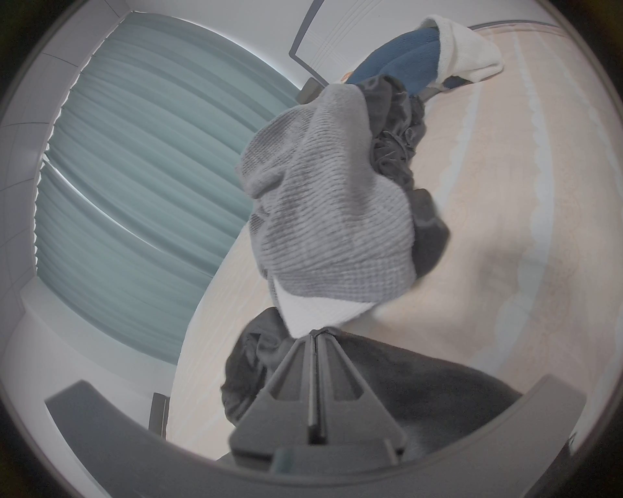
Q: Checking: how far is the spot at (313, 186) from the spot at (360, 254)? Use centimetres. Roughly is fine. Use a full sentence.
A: In the real scene, the spot at (313, 186) and the spot at (360, 254) are separated by 4 centimetres, point to point.
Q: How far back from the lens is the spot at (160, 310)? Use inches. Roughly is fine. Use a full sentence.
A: The spot at (160, 310) appears at a camera distance of 51 inches.
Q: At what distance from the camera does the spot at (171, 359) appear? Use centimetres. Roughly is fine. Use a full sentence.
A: The distance from the camera to the spot at (171, 359) is 155 centimetres.
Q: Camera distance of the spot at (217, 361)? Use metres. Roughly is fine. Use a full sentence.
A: The spot at (217, 361) has a depth from the camera of 0.28 metres.
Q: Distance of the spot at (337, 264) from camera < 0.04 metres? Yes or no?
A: no
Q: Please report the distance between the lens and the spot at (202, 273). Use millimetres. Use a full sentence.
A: In camera coordinates, the spot at (202, 273) has a depth of 1323 millimetres.
